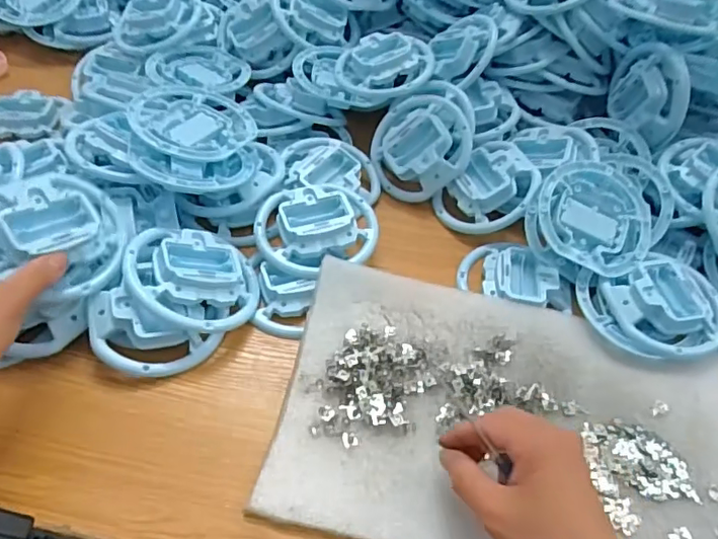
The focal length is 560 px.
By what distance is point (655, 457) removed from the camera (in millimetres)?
380

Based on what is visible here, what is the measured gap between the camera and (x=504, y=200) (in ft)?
1.697

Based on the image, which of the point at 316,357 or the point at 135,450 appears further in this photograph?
the point at 316,357

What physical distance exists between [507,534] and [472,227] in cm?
28.9

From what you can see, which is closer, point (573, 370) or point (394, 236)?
point (573, 370)

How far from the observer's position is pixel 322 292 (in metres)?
0.445

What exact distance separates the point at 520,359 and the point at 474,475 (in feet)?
0.454

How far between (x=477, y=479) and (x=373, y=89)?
0.396m

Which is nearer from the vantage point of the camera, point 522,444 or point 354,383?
point 522,444

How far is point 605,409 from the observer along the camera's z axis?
409mm

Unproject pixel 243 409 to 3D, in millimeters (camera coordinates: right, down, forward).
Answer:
(-82, 100, 405)

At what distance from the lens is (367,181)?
55.6 centimetres

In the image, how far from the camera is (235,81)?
1.954 feet

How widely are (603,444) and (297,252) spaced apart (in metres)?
0.270

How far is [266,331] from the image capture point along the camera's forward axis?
44.6 centimetres

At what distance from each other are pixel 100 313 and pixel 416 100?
342 millimetres

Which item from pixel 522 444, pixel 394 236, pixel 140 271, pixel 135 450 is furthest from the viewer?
pixel 394 236

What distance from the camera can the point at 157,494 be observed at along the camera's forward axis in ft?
1.180

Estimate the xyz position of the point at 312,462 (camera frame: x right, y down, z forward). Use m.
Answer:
(-0.030, 0.126, 0.371)

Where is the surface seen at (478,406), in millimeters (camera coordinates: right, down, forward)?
(86, 99, 404)

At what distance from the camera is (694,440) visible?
0.401 metres

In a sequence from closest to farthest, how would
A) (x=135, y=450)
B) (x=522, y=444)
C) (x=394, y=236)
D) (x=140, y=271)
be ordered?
(x=522, y=444) → (x=135, y=450) → (x=140, y=271) → (x=394, y=236)

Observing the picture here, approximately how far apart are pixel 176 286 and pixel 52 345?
0.321ft
